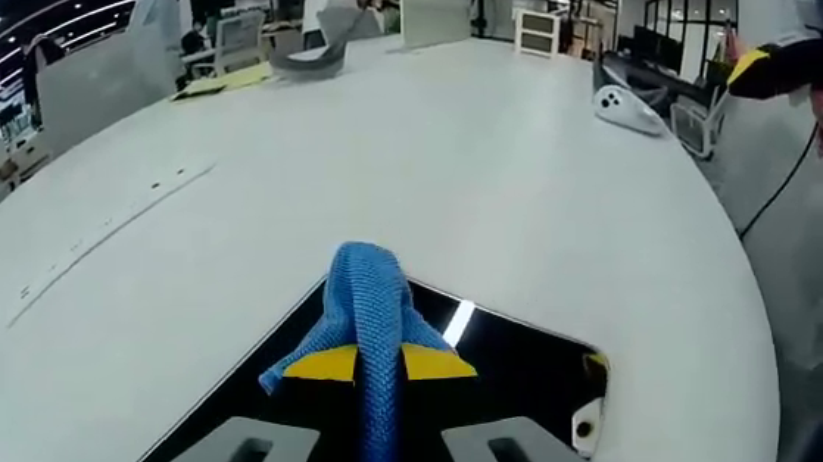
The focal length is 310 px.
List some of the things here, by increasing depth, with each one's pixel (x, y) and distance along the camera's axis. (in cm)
yellow paper: [248, 77]; 71.2 cm
office chair: [337, 24]; 128.1 cm
office chair: [239, 38]; 207.1 cm

